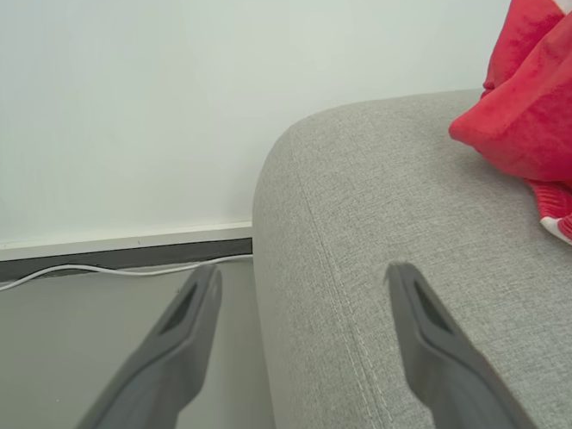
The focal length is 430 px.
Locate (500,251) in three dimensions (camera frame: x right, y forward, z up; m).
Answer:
(0.103, 0.205, -0.018)

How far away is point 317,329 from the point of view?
22.0cm

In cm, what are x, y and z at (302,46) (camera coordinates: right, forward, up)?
(1.9, 50.8, 19.4)

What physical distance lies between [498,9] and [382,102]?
0.815ft

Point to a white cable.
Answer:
(40, 272)

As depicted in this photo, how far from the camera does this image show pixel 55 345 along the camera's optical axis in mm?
538

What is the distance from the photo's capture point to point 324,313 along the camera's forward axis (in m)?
0.220

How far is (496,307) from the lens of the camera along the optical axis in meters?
0.182

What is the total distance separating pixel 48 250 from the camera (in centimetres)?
61.2

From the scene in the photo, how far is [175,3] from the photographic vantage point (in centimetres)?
46.3

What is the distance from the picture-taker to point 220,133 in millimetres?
558

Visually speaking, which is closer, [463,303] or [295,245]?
[463,303]

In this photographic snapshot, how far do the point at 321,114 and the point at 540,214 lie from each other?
0.219 meters

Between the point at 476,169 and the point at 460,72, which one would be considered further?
the point at 460,72

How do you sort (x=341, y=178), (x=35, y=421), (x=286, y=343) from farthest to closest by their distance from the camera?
(x=35, y=421) > (x=341, y=178) > (x=286, y=343)

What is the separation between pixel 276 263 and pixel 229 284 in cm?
33.3

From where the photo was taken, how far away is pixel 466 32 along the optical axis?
0.519 meters

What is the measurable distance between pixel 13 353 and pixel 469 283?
0.562 meters
